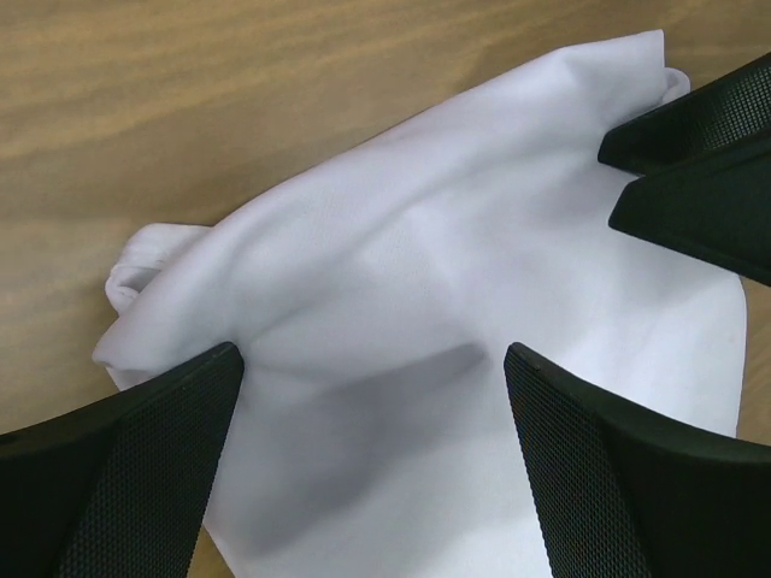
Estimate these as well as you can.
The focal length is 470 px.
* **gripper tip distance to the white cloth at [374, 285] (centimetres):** 2
